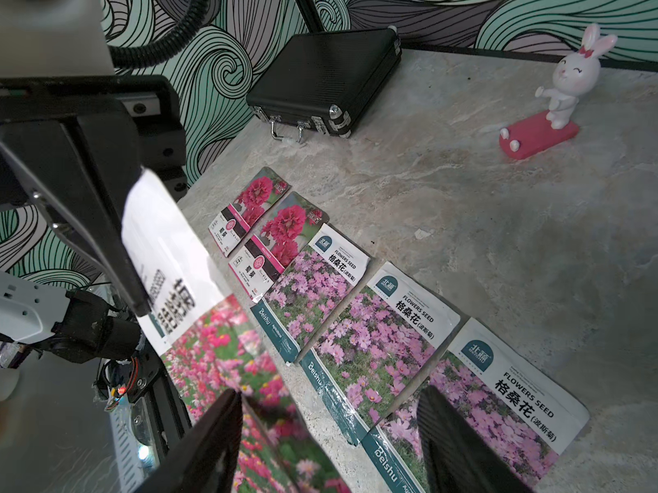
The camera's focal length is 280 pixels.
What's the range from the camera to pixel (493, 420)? 10.3 inches
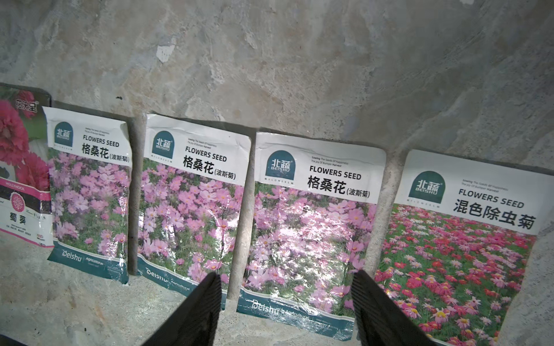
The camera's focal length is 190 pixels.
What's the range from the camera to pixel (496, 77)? 5.6 inches
